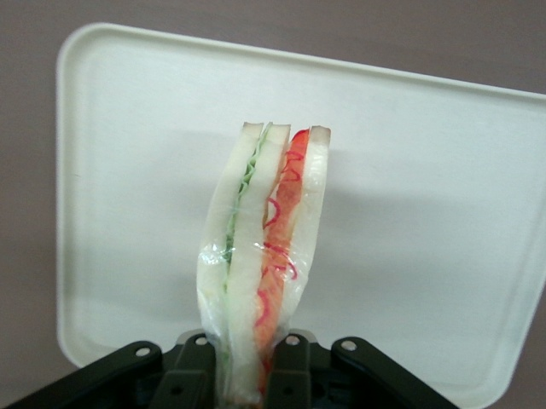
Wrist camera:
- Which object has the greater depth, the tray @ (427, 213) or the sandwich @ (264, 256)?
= tray
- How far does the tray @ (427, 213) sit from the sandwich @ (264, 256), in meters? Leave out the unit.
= 0.182
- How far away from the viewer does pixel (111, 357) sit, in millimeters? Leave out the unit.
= 107
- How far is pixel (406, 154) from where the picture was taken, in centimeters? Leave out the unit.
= 24.5
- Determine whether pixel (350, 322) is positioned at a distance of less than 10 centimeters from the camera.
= no
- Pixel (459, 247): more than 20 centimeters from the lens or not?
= yes
